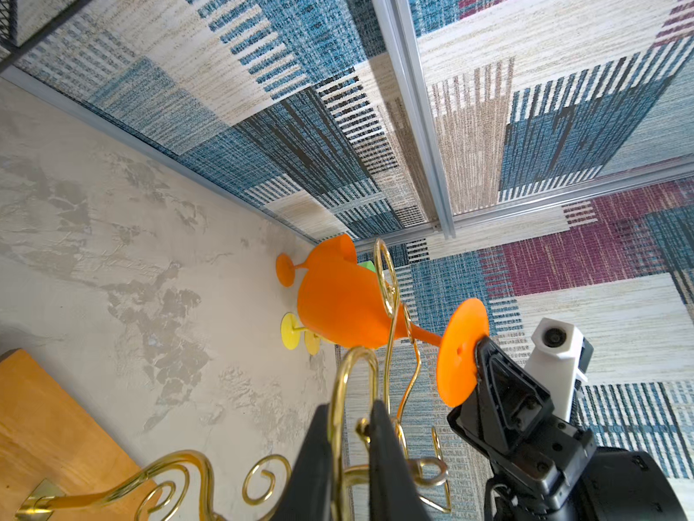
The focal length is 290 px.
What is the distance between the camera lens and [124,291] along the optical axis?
0.358m

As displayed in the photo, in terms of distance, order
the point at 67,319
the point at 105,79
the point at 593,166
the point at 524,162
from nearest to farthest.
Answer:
1. the point at 67,319
2. the point at 105,79
3. the point at 524,162
4. the point at 593,166

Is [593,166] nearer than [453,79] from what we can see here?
No

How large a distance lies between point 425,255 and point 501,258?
7.86 inches

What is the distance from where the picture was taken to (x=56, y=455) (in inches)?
10.48

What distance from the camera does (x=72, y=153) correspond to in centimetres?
33.4

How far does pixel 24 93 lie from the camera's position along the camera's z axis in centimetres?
30.2

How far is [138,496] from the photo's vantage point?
32.0 cm

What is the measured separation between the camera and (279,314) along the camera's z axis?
641 mm

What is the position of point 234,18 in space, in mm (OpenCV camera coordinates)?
(-119, -241, 303)

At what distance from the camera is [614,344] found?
0.645 metres

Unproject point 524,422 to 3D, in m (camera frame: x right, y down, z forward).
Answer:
(0.144, 0.123, 0.240)

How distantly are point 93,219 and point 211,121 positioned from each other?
0.641 feet

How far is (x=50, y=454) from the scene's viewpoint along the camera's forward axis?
26.3cm

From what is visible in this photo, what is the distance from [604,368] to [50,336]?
939mm

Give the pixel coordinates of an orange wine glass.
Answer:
(341, 303)

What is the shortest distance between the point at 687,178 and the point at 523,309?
444 mm

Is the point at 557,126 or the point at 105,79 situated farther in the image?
the point at 557,126
